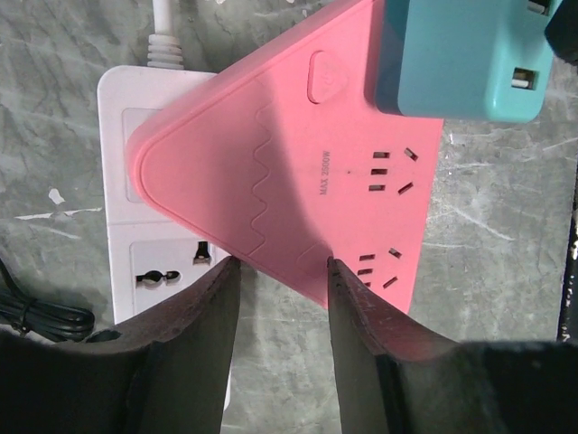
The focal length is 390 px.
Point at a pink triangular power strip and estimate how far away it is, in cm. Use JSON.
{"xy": [297, 173], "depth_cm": 13.4}
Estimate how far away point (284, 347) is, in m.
0.216
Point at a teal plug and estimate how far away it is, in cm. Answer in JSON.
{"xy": [460, 59], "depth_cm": 10.1}
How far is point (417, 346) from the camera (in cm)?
6.9
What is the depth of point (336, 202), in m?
0.144
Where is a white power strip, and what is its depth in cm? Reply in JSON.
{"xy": [153, 227], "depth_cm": 15.1}
